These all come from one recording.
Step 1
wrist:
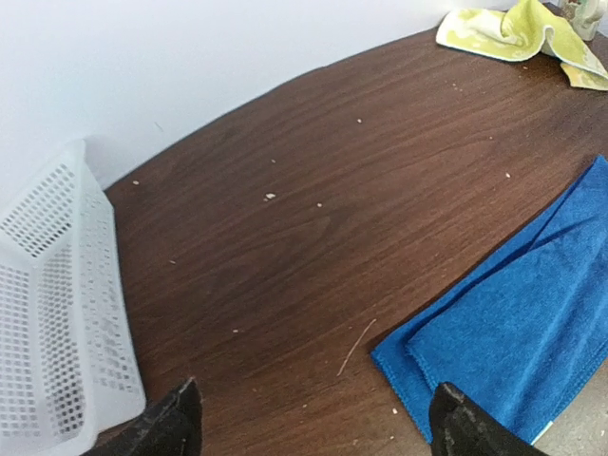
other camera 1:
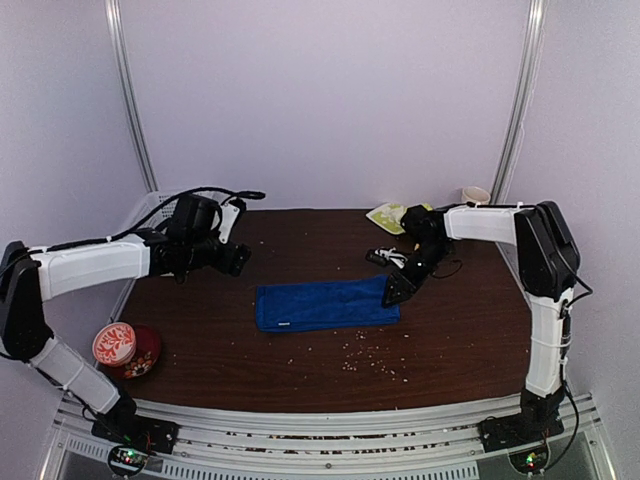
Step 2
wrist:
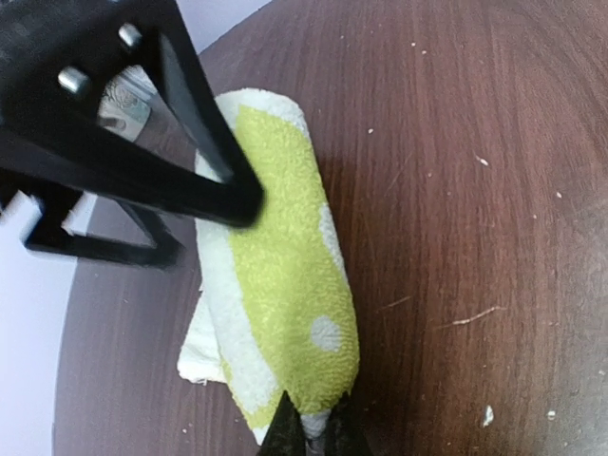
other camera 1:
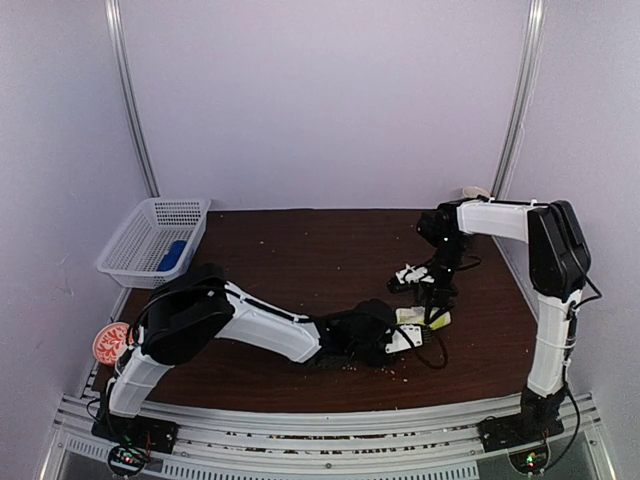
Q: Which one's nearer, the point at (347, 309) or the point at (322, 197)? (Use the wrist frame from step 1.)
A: The point at (347, 309) is in front.
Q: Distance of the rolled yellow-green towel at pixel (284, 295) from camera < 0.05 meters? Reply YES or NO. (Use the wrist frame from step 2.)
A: NO
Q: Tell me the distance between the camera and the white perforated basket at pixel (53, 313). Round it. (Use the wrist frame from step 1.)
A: About 0.33 meters from the camera.
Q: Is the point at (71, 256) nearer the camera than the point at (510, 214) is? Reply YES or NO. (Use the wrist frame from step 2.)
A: NO
